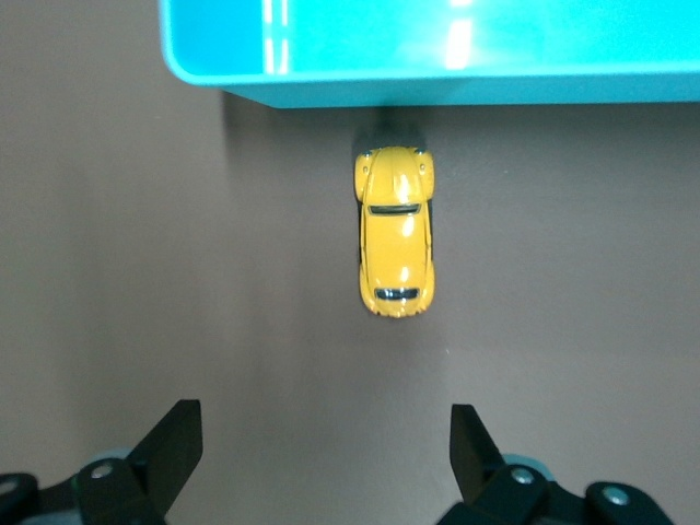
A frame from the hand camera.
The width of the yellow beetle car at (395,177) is 4.2 cm.
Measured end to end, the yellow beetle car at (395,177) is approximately 10.2 cm.
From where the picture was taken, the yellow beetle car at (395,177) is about 24.5 cm away.
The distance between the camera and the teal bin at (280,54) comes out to 26.3 cm.
